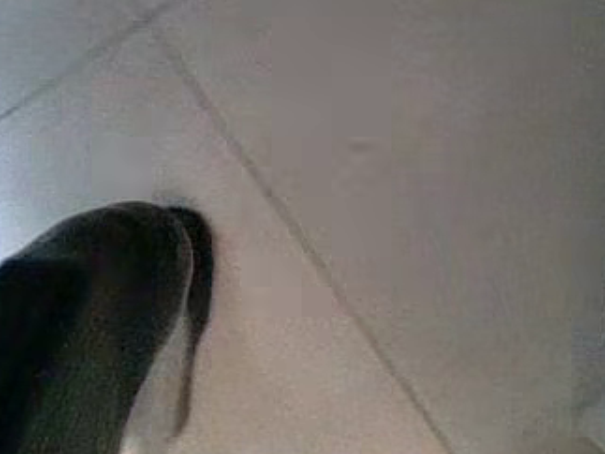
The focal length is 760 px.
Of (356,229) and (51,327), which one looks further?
(356,229)

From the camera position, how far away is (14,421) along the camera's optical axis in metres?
0.06

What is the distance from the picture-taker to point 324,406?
669mm

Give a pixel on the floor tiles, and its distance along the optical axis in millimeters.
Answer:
(351, 74), 643 millimeters

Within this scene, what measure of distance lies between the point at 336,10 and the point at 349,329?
0.896 feet

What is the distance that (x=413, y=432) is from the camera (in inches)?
26.55

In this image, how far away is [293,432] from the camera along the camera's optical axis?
0.67 m

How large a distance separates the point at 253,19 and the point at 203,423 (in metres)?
0.34

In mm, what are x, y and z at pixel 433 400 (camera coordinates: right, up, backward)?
(114, -149, -672)

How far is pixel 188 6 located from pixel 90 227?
584mm

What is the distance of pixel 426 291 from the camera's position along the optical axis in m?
0.66

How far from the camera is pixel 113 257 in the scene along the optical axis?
8.3 cm

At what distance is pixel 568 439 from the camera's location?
680 millimetres

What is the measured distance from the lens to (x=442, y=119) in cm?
64.8

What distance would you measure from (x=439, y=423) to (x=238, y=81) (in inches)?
13.45

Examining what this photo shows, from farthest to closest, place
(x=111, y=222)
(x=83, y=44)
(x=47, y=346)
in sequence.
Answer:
(x=83, y=44)
(x=111, y=222)
(x=47, y=346)

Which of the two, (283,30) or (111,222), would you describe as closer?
(111,222)

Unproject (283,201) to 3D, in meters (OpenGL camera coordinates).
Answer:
(-0.016, 0.022, -0.651)
